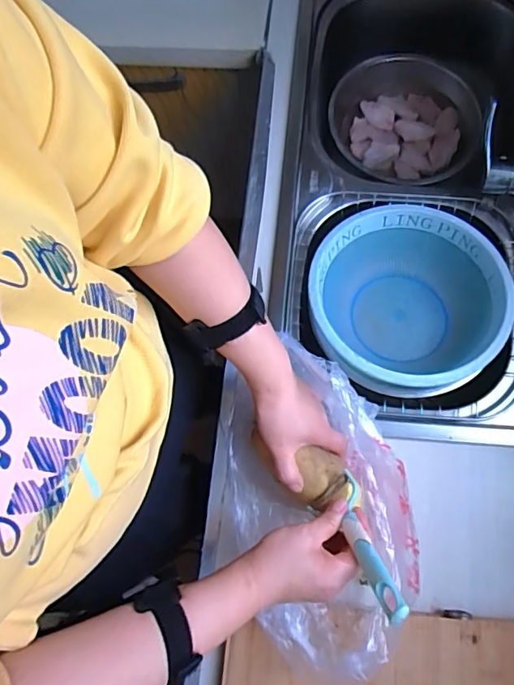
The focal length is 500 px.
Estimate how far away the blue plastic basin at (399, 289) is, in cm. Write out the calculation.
Edges: (308, 300), (513, 301)
Actual span ≈ 26.8 cm
Span in pixels = √((513 − 308)² + (301 − 300)²) = 205 px
Distance from the camera = focal length × actual span / span in pixels = 500 × 26.8 / 205 = 65.4 cm
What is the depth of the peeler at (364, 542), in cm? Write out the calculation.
Edges: (346, 472), (406, 618)
Actual span ≈ 14.4 cm
Span in pixels = √((406 − 346)² + (618 − 472)²) = 158 px
Distance from the camera = focal length × actual span / span in pixels = 500 × 14.4 / 158 = 45.6 cm
